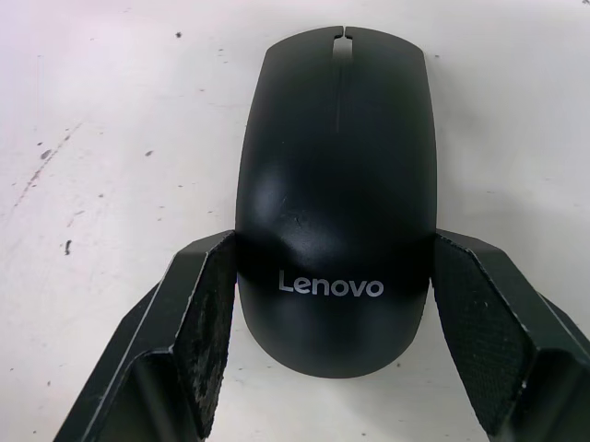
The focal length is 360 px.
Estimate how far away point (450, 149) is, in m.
0.120
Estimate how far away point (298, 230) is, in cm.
9.1
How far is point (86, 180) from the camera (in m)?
0.130
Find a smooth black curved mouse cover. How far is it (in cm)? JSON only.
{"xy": [336, 211], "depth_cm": 9.0}
